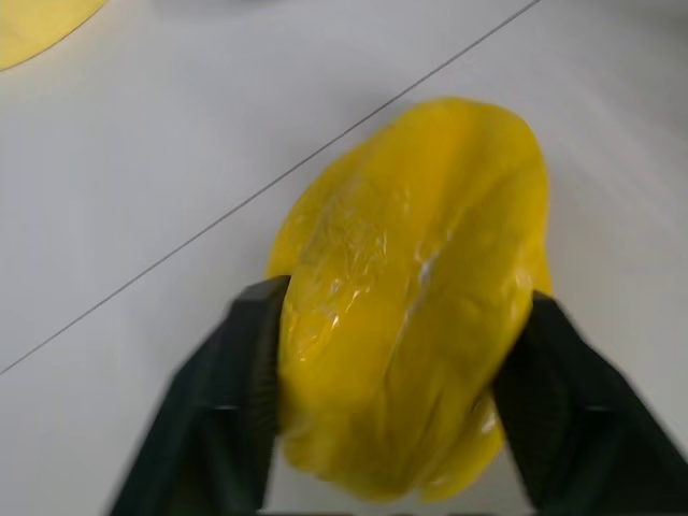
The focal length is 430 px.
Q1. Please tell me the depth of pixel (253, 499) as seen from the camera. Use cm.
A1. about 6.5 cm

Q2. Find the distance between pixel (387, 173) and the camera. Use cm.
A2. about 8.1 cm

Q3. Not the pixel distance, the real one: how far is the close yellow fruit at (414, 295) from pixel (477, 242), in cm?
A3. about 1.4 cm

